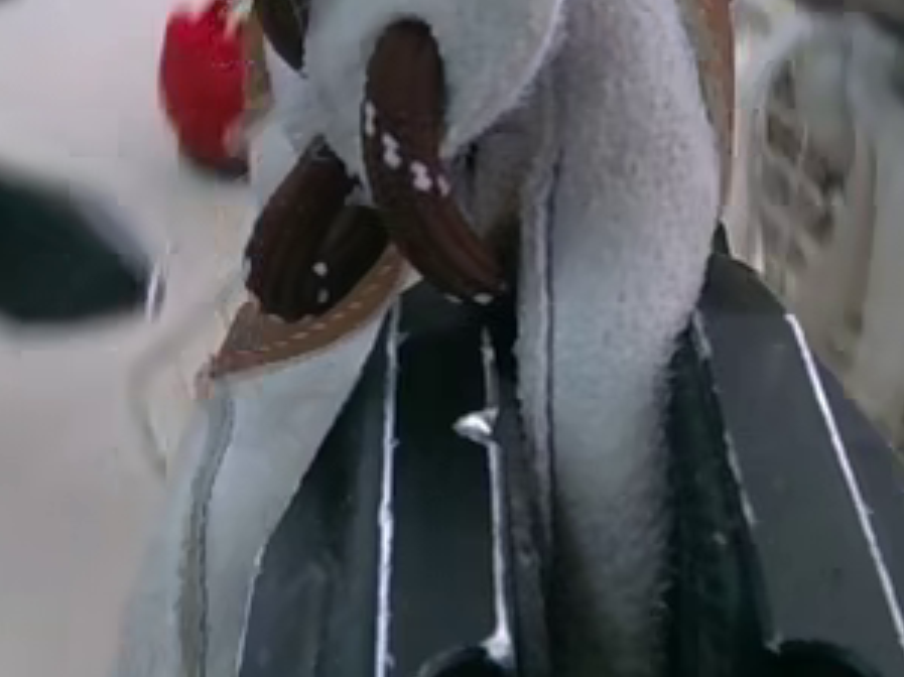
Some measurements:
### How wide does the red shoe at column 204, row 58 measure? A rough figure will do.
approximately 0.03 m

